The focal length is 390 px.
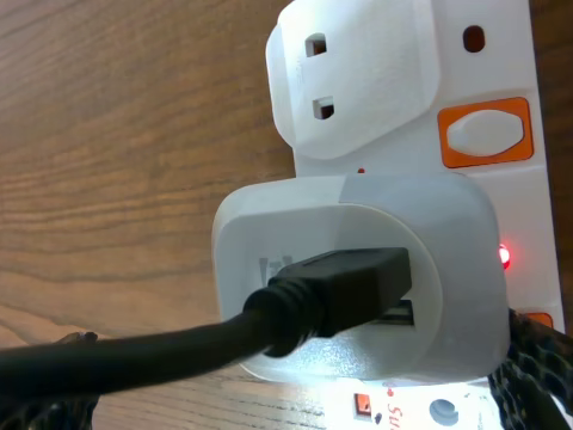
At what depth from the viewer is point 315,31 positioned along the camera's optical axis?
0.11 meters

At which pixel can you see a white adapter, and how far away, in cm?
[373, 227], 7.6 cm

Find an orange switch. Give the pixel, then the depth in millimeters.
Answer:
[486, 133], 96 millimeters

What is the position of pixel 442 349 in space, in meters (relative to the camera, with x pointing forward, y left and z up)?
(0.075, -0.030, -0.026)

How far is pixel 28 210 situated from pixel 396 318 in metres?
0.24

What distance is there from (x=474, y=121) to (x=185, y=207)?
0.396 feet

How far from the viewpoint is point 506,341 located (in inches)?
2.98

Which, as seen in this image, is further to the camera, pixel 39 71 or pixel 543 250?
pixel 39 71

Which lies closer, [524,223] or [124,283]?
[524,223]

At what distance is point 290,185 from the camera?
0.289ft

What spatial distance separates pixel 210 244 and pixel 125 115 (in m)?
0.08

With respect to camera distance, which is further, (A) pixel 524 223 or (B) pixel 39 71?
(B) pixel 39 71

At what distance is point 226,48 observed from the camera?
156mm

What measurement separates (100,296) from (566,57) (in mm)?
219

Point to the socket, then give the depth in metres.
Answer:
(504,72), 0.095 metres

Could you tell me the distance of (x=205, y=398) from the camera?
0.578 feet

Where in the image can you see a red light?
(504, 253)

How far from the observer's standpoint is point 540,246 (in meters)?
0.10

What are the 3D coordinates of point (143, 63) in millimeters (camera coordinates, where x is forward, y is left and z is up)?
(177, 67, 70)

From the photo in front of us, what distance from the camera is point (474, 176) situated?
9.8cm

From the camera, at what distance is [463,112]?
9.7cm
